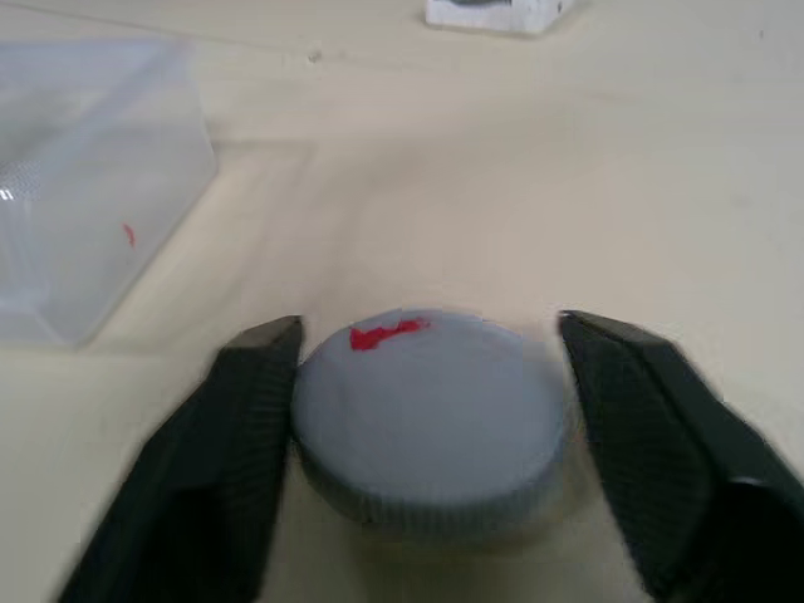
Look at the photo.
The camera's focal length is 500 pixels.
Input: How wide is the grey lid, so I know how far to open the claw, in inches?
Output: About 1.9 inches.
